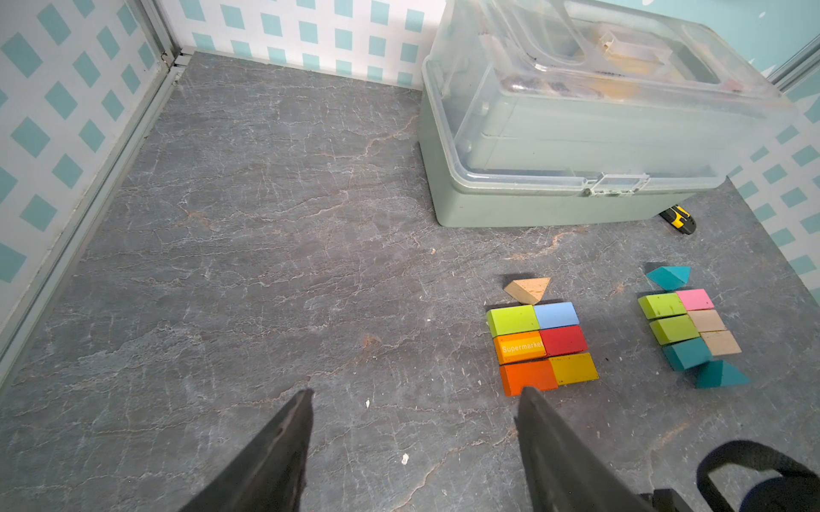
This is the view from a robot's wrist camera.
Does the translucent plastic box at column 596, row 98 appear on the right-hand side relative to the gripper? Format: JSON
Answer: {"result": true}
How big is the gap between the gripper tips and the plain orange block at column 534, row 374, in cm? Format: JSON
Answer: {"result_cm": 28.5}
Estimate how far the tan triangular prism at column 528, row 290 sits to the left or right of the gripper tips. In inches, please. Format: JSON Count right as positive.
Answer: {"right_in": 5.7}
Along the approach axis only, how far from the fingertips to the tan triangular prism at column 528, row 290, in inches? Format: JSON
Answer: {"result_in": 9.4}
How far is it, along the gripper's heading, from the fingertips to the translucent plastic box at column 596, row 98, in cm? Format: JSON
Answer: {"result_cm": 24.1}
